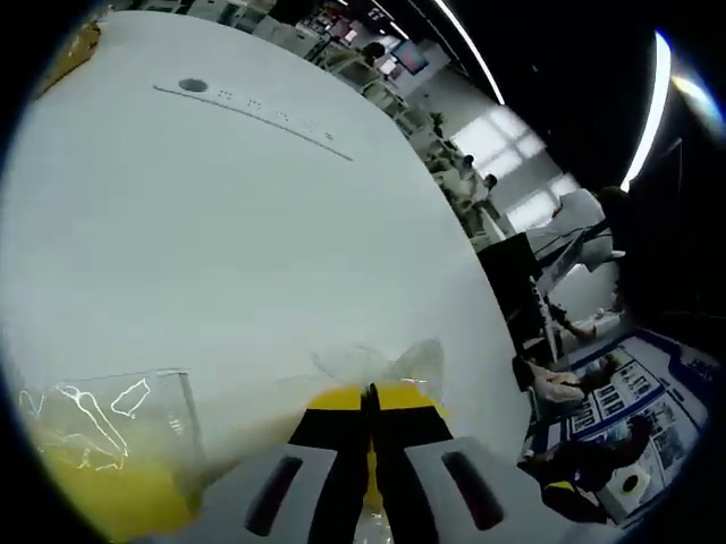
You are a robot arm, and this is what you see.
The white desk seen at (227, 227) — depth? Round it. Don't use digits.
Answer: Fourteen centimetres.
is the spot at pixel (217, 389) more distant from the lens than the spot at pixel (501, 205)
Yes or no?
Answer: No.
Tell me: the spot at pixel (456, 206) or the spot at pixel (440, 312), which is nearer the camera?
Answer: The spot at pixel (440, 312).
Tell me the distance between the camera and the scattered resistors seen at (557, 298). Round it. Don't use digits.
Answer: No scattered resistors in view.
